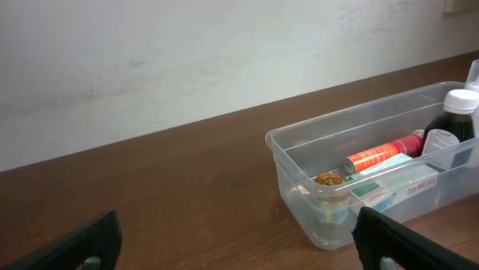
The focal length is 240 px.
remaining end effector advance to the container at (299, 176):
5.0 inches
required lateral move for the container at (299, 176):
right
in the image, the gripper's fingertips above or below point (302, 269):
above
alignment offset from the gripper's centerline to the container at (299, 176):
2.3 inches right; 2.7 inches down
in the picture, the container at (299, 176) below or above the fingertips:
above
